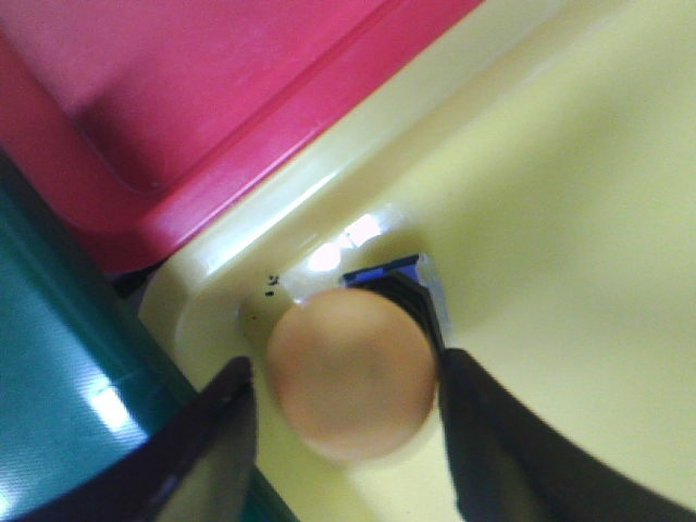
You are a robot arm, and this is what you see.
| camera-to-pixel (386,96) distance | 16 cm |
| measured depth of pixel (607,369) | 19 cm |
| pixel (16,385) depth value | 14 cm |
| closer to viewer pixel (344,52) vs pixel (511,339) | pixel (344,52) |
